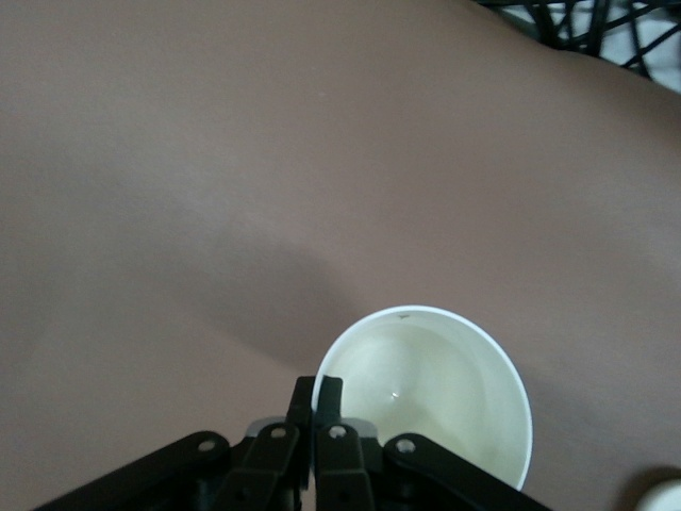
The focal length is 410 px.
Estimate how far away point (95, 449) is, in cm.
29.5
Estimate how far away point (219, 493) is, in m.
0.087
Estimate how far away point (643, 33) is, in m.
0.292
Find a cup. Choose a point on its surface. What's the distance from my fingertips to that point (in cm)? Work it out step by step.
Where the fingertips would meet: at (317, 416), depth: about 16.4 cm
Cup: at (421, 372), depth: about 19.0 cm
Ahead = object depth - fingertip depth = 19.0 - 16.4 = 2.6 cm
Right of the fingertips: about 4.6 cm
Down from the fingertips: about -1.1 cm
Distance = sqrt(ahead^2 + right^2 + down^2) = sqrt(2.6^2 + 4.6^2 + (-1.1)^2) = 5.4 cm
